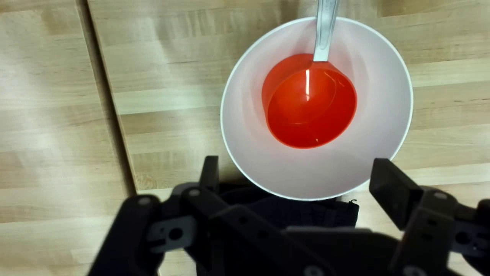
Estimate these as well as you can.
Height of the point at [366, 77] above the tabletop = 3.1 cm
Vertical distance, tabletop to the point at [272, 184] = 6.9 cm
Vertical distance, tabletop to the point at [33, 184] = 0.0 cm
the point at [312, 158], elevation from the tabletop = 2.5 cm
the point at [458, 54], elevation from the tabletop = 0.0 cm
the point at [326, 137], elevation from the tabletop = 5.4 cm
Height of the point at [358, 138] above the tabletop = 3.4 cm
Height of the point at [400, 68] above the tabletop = 7.3 cm
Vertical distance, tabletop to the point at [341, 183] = 6.6 cm
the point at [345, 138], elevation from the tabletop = 2.2 cm
